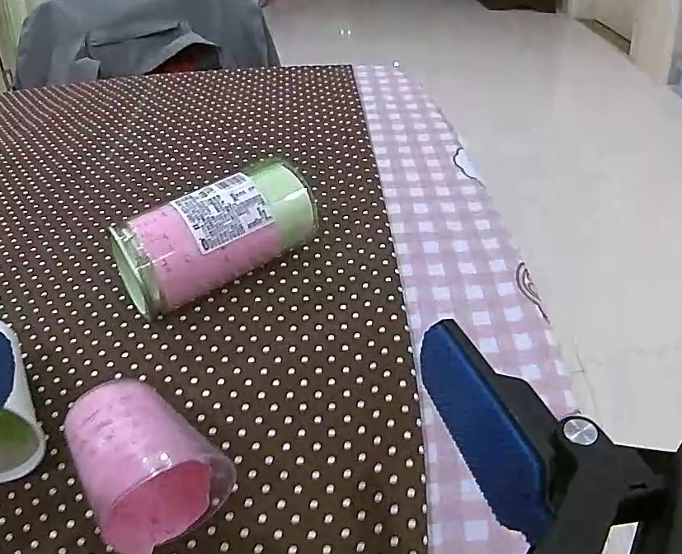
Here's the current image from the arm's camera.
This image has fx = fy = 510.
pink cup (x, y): x=143, y=471
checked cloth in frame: Yes.
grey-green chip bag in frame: No.
